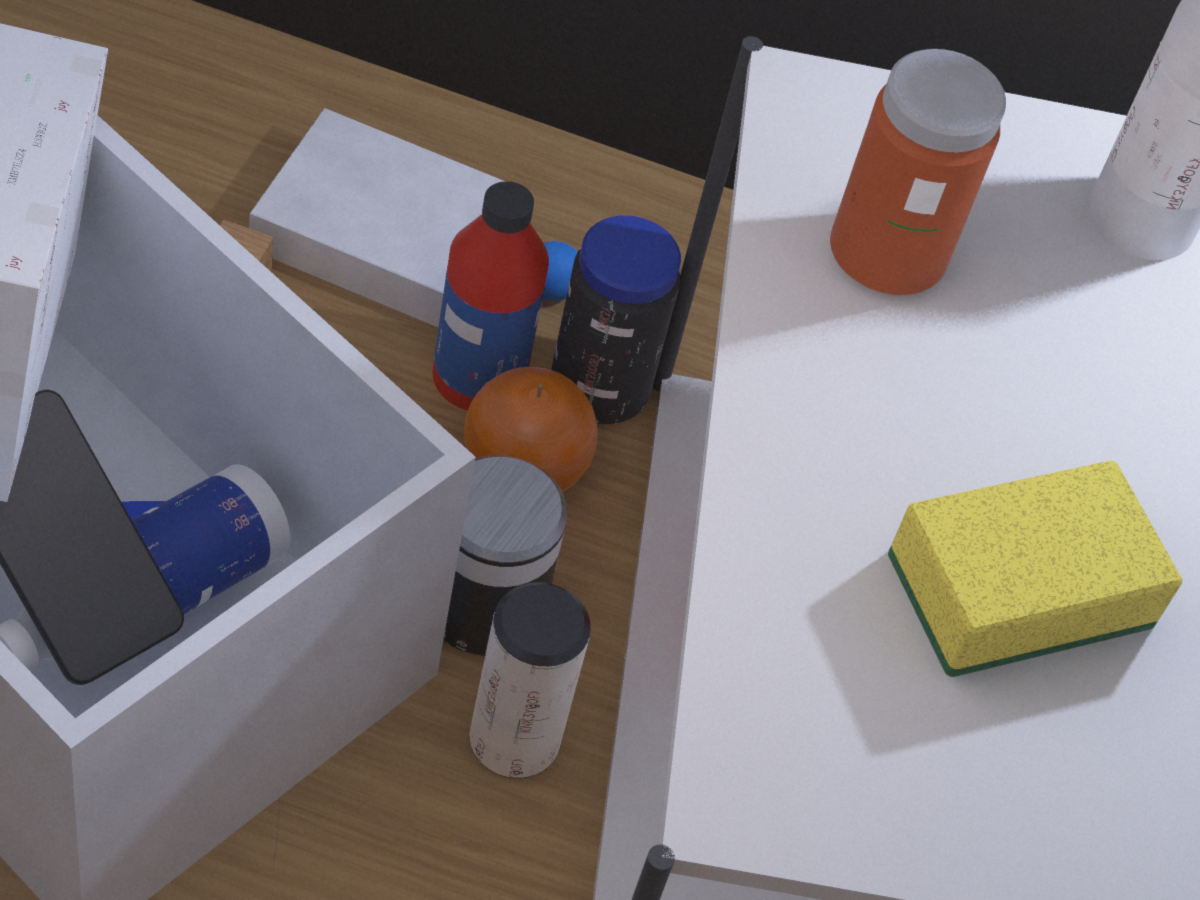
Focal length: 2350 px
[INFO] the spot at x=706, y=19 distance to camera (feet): 6
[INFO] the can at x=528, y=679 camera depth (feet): 4
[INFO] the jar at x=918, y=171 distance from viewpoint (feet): 4
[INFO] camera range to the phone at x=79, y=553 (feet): 4
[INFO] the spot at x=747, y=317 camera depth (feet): 4
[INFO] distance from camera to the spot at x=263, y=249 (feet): 5
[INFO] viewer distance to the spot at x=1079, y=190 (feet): 4
